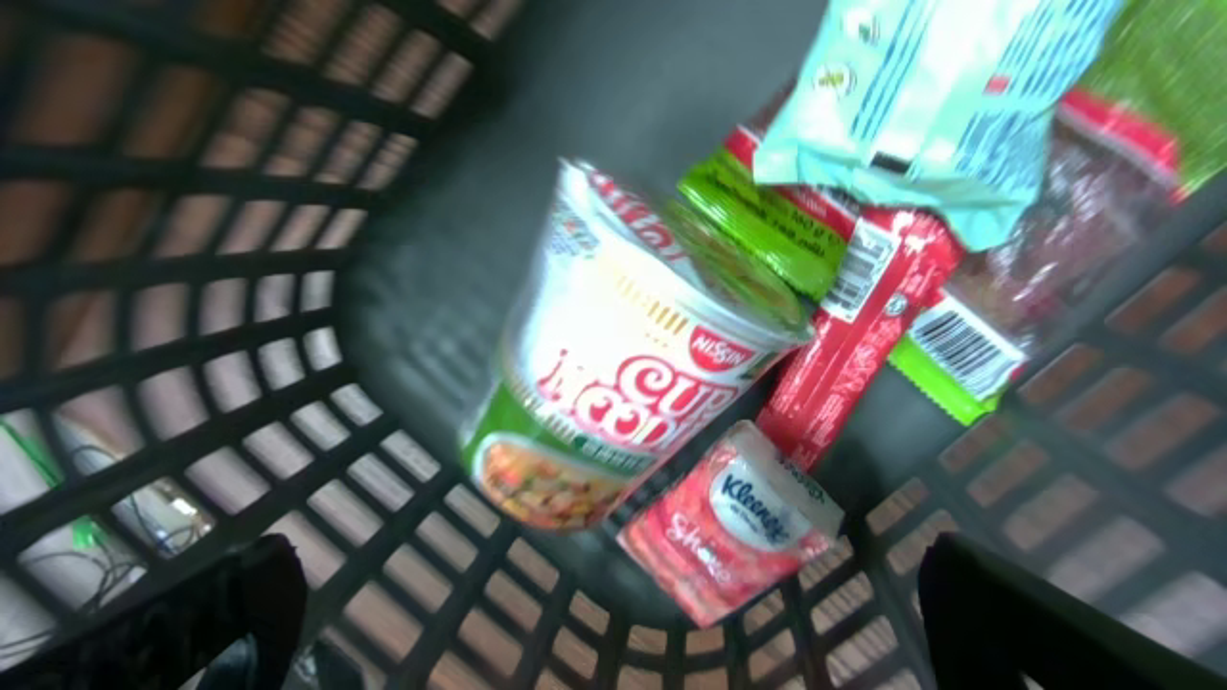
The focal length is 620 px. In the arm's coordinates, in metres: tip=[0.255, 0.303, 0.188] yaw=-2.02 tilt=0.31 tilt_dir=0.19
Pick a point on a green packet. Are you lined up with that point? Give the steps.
Green packet: pixel (756, 217)
Spot straight below the gripper: (667, 404)
Offset right in the image ≈ 0.024 m
Offset up in the image ≈ 0.052 m
Image right, in the arm's axes = (cos(yaw), sin(yaw)) = (cos(-2.02), sin(-2.02)) = (-0.434, -0.901)
Image up, in the arm's axes = (-sin(yaw), cos(yaw)) = (0.901, -0.434)
Move = offset right × image right + offset up × image up = 0.024 × (-0.434, -0.901) + 0.052 × (0.901, -0.434) = (0.036, -0.044) m
Goal = tip + move = (0.255, 0.303) + (0.036, -0.044) = (0.291, 0.259) m
Distance to move = √(0.036² + (-0.044)²) = 0.057 m
Lined up (within 0.02 m)? 0.057 ≥ 0.02, so no
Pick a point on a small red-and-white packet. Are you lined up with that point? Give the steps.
Small red-and-white packet: pixel (735, 528)
Spot straight below the gripper: (667, 404)
Offset right in the image ≈ 0.023 m
Offset up in the image ≈ -0.059 m
Image right, in the arm's axes = (cos(yaw), sin(yaw)) = (cos(-2.02), sin(-2.02)) = (-0.434, -0.901)
Image up, in the arm's axes = (-sin(yaw), cos(yaw)) = (0.901, -0.434)
Move = offset right × image right + offset up × image up = 0.023 × (-0.434, -0.901) + (-0.059) × (0.901, -0.434) = (-0.063, 0.005) m
Goal = tip + move = (0.255, 0.303) + (-0.063, 0.005) = (0.192, 0.308) m
Distance to move = √((-0.063)² + 0.005²) = 0.063 m
Lined up (within 0.02 m)? 0.063 ≥ 0.02, so no
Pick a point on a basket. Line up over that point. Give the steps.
Basket: pixel (244, 355)
Spot straight below the gripper: (667, 404)
Offset right in the image ≈ -0.164 m
Offset up in the image ≈ -0.001 m
Image right, in the arm's axes = (cos(yaw), sin(yaw)) = (cos(-2.02), sin(-2.02)) = (-0.434, -0.901)
Image up, in the arm's axes = (-sin(yaw), cos(yaw)) = (0.901, -0.434)
Move = offset right × image right + offset up × image up = -0.164 × (-0.434, -0.901) + (-0.001) × (0.901, -0.434) = (0.070, 0.148) m
Goal = tip + move = (0.255, 0.303) + (0.070, 0.148) = (0.325, 0.451) m
Distance to move = √(0.070² + 0.148²) = 0.164 m
Lined up to begin with (within 0.02 m)? 0.164 ≥ 0.02, so no
